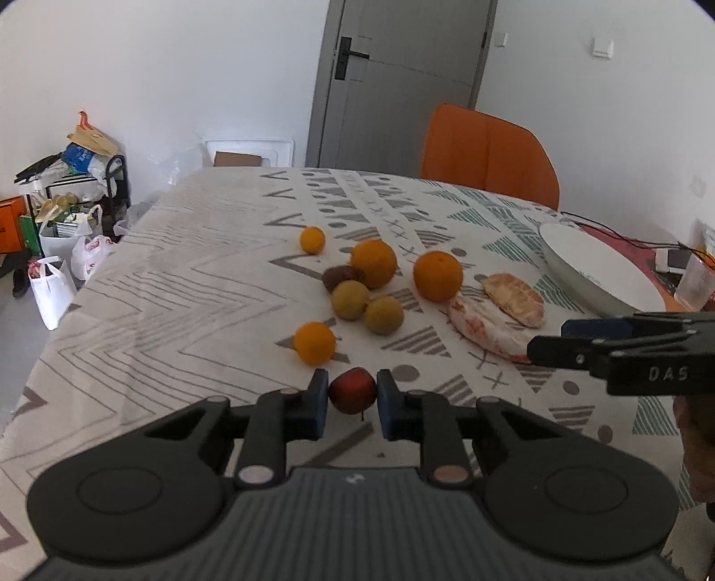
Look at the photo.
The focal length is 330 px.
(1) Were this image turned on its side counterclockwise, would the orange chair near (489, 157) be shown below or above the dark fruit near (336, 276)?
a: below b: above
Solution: b
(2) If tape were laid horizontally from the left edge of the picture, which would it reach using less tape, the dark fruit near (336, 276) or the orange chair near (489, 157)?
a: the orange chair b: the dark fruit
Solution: b
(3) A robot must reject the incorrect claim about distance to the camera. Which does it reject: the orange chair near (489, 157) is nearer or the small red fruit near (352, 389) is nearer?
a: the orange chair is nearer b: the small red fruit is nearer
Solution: a
